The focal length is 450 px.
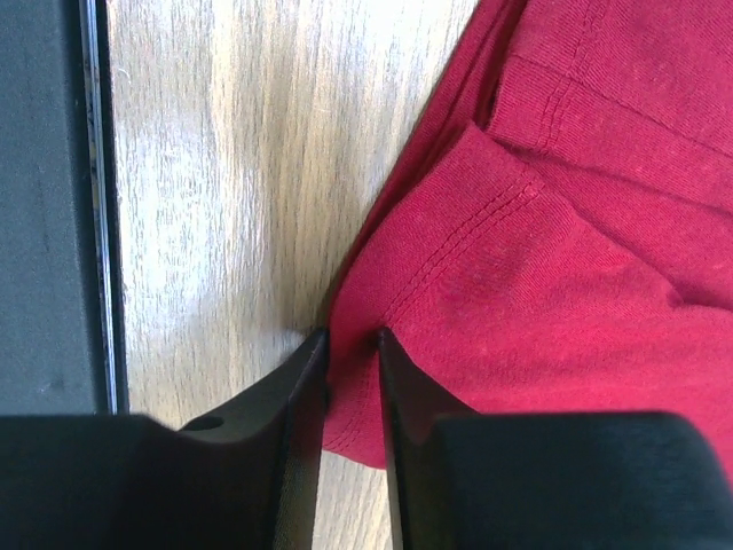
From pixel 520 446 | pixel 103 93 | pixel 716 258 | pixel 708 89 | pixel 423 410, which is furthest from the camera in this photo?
pixel 716 258

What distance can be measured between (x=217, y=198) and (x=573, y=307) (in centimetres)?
11.8

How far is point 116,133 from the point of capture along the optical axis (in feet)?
0.39

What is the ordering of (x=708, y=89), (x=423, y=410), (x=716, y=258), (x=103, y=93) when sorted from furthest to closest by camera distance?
(x=716, y=258) → (x=708, y=89) → (x=103, y=93) → (x=423, y=410)

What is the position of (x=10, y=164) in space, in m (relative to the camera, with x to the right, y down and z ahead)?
(-0.094, -0.030, 0.117)

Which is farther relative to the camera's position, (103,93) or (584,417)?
(103,93)

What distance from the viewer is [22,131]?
11.4 cm

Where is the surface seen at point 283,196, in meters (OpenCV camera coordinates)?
(-0.025, -0.024, 0.132)

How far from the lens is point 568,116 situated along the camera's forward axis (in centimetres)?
12.8

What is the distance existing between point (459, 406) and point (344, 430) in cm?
8.5

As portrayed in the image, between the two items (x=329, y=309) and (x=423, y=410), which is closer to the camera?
(x=423, y=410)

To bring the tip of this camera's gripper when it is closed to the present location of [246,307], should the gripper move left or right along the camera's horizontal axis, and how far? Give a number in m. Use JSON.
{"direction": "left", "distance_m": 0.034}

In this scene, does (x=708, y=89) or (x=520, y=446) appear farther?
(x=708, y=89)

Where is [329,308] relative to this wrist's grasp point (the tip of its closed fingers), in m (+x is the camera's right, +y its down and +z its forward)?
(-0.007, -0.009, 0.001)

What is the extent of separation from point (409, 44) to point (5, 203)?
0.385ft

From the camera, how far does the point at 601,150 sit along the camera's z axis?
0.443 feet

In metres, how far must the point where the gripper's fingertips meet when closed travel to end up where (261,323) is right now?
0.03

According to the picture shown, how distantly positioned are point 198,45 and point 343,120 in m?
0.04

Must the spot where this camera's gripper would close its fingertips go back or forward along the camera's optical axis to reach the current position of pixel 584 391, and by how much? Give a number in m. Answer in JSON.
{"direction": "forward", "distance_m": 0.026}

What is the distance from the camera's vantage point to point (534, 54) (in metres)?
0.12

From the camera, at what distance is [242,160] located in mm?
125

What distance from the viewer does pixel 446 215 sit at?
0.13 metres

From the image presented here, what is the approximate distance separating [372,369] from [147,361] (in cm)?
7.5

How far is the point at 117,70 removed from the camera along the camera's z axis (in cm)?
11.1

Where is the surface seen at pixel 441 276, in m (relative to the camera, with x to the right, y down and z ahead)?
(0.022, 0.000, 0.141)

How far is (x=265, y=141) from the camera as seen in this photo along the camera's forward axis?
12.4 cm

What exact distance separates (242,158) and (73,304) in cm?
6.9
